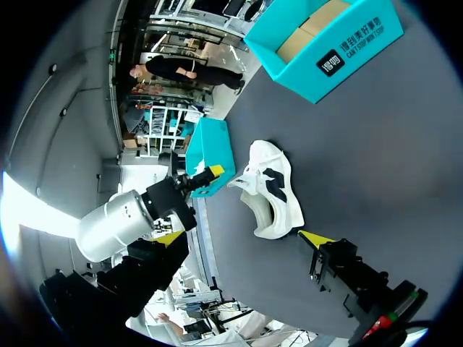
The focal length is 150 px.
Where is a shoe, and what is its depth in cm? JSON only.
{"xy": [264, 180], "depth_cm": 37.5}
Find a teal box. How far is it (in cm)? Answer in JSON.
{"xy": [210, 146], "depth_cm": 63.5}
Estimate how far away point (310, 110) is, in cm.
33.3
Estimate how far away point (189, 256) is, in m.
1.77
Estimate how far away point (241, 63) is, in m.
2.16
